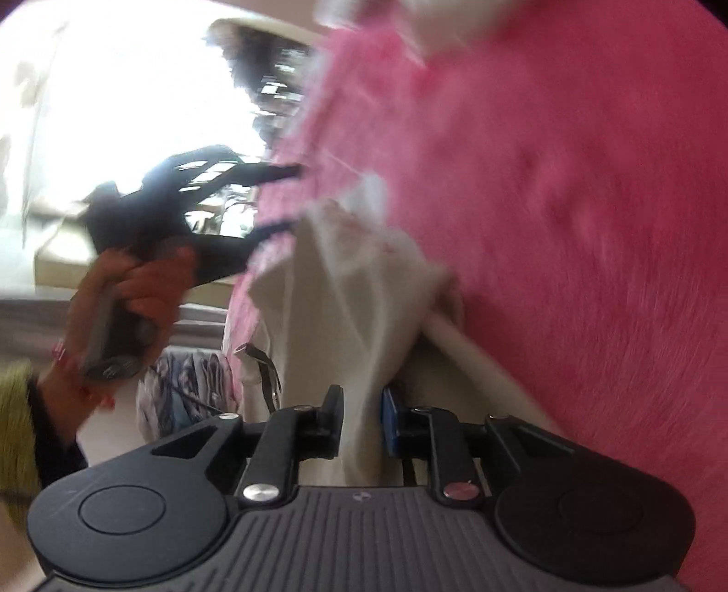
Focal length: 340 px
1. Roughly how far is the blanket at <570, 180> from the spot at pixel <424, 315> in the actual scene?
9.0 cm.
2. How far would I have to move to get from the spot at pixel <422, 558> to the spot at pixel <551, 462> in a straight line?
3.7 cm.
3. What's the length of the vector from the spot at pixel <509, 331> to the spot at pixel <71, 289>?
219.7 cm.
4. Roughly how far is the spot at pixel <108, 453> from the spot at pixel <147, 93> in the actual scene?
251.1 cm.
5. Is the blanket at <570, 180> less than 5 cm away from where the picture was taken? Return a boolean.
False
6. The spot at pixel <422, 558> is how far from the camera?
3.9 cm.
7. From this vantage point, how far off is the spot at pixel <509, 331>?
14.6 cm.
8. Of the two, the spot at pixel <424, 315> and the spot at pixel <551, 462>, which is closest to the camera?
The spot at pixel <551, 462>.
